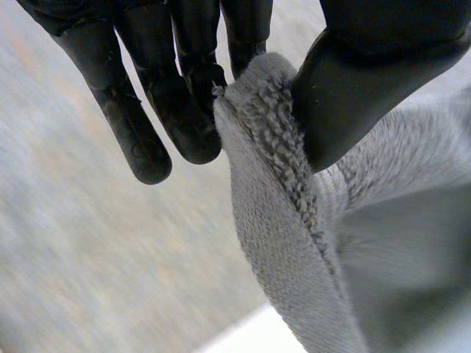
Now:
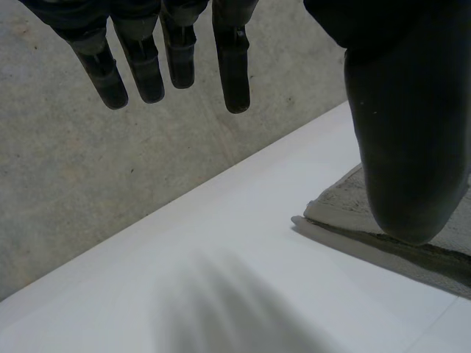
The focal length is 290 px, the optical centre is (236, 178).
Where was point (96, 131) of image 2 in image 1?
[194, 227]
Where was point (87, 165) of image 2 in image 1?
[184, 266]
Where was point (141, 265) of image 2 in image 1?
out of view
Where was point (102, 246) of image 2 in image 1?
out of view
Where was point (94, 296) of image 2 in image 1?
out of view
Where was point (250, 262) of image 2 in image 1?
out of view
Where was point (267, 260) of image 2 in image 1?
out of view
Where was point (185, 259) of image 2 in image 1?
out of view
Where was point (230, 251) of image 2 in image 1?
out of view
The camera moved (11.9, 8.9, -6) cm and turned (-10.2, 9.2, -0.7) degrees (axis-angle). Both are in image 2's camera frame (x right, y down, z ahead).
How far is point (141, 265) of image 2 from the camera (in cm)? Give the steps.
In image 1: out of view, so can't triangulate
Depth ≈ 42.9 cm
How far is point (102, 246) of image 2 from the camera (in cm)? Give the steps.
In image 1: out of view, so can't triangulate
Depth ≈ 56.5 cm
